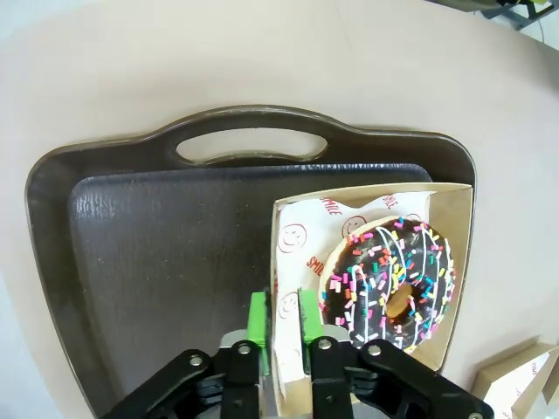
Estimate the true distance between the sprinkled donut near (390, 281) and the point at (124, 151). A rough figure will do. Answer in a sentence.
A straight line from the sprinkled donut near (390, 281) to the point at (124, 151) would be 16 centimetres long.

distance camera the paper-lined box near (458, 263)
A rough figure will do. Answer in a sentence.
The range from the camera to the paper-lined box near (458, 263) is 18 centimetres.

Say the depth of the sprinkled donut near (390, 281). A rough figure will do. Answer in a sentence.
The distance from the camera to the sprinkled donut near (390, 281) is 16 centimetres.

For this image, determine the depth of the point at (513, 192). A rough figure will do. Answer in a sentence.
From the lens, the point at (513, 192) is about 21 centimetres away.

